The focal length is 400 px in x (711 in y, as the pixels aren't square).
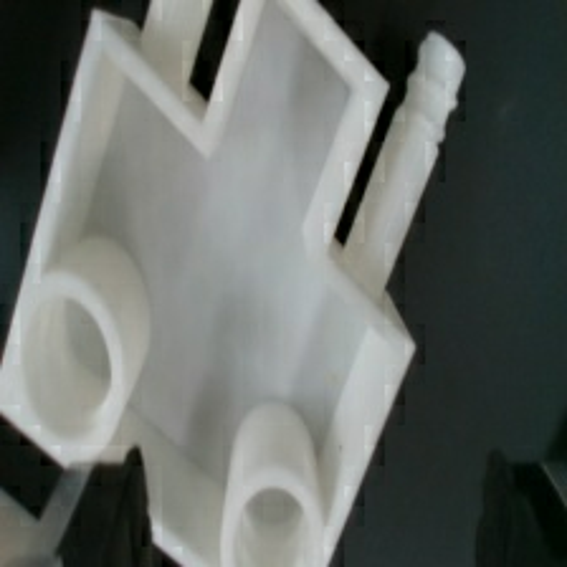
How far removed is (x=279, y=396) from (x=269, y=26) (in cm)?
7.3

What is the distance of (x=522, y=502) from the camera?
0.07m

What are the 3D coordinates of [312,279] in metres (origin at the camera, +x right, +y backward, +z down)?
(0.009, -0.141, 0.000)

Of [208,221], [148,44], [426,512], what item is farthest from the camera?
[426,512]

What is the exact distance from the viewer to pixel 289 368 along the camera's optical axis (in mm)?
146

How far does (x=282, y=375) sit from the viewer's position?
0.480ft

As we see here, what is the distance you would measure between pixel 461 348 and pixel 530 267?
29 mm

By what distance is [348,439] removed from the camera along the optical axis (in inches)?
5.19

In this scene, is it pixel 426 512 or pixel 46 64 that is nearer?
pixel 46 64

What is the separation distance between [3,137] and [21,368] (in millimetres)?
46

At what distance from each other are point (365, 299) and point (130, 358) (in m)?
0.07

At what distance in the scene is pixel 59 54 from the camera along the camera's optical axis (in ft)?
0.42

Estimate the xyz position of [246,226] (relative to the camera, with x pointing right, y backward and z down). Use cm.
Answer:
(-1.4, -13.7, -1.0)

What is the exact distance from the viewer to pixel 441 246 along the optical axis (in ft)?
0.47

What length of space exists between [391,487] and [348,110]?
85 millimetres

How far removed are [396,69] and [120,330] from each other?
3.87 inches

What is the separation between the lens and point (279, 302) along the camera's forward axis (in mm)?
142

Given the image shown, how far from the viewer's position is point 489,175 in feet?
0.46

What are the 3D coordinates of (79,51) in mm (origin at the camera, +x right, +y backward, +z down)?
(-66, -128, -41)

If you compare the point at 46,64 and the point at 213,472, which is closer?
the point at 46,64

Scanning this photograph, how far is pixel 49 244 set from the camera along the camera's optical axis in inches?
4.38

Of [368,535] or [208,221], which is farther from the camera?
[368,535]

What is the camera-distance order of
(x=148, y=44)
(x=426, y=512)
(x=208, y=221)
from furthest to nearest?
(x=426, y=512) > (x=208, y=221) > (x=148, y=44)
